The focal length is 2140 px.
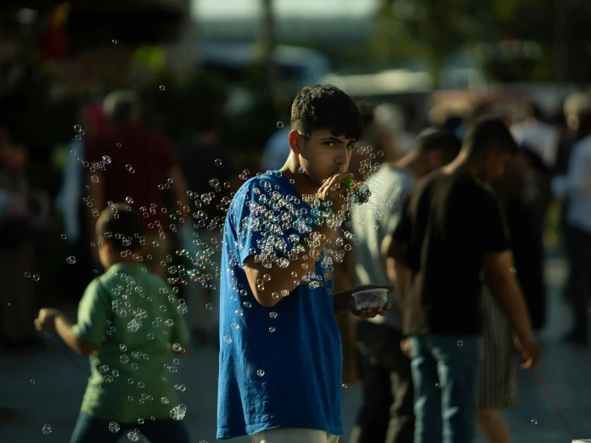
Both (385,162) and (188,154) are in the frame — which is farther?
(188,154)

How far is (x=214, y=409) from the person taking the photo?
14136 mm

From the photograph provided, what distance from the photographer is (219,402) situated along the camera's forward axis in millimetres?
6599

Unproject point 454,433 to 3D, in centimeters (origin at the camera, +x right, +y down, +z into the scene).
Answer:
(71, 94, 954)

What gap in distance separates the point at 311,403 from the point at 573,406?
833cm

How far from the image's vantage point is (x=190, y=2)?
114ft

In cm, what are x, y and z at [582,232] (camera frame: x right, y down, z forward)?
(264, 10, 1964)

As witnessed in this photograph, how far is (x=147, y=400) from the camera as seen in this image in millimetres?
8449

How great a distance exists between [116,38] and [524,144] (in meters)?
11.4

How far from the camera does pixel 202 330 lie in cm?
1947

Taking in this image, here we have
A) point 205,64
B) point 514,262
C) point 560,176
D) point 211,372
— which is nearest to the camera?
point 514,262

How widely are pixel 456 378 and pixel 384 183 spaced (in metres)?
1.56

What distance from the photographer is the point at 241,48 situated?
71511 mm

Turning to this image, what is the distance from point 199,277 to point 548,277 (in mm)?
20966

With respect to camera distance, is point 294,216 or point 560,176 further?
point 560,176

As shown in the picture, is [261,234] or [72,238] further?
[72,238]

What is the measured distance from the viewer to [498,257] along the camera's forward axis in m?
9.76

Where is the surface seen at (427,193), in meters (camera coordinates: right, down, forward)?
(0.62, -0.13, 10.04)

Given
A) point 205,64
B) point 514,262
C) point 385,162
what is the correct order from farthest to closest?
point 205,64 → point 514,262 → point 385,162

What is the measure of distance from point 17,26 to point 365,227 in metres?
17.7

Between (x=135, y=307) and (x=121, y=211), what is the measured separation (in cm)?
64

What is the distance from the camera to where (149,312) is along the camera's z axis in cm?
860

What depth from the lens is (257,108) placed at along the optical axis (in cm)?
2641
